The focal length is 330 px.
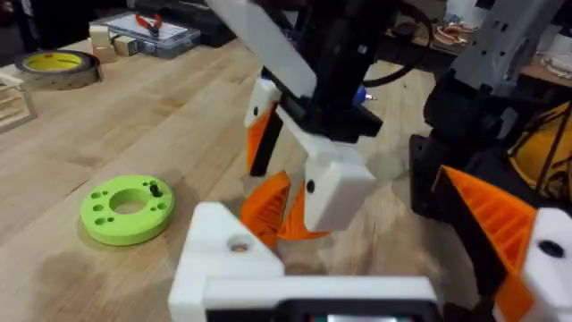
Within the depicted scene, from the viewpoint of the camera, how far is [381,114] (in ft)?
2.08

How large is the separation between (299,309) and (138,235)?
0.28 meters

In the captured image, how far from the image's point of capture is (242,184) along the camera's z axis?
1.360 ft

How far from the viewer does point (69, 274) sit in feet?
0.94

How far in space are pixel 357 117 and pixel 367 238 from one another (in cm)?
19.1

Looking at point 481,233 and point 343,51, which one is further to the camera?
point 343,51

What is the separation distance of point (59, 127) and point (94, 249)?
23.0cm

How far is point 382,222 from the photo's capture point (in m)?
0.40

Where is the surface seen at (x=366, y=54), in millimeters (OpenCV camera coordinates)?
(57, -75, 221)

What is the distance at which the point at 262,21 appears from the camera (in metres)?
0.19

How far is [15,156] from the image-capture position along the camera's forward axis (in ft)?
1.28

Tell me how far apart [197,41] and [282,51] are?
63.1 cm

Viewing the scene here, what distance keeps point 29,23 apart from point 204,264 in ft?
9.58

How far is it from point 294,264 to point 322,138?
157 mm

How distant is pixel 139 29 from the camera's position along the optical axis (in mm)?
691

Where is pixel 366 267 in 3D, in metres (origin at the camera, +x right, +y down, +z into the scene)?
(0.088, 0.109, 0.342)

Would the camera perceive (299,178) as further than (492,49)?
Yes

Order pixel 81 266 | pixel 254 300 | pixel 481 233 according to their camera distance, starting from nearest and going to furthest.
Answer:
pixel 254 300 < pixel 481 233 < pixel 81 266

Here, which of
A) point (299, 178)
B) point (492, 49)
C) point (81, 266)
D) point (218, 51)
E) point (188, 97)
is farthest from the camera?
point (218, 51)

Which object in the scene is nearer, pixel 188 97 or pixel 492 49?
pixel 492 49

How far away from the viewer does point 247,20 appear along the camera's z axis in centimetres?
18.6

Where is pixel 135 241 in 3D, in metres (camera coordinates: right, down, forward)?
(-0.144, 0.075, 0.316)

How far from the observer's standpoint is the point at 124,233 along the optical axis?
12.11 inches
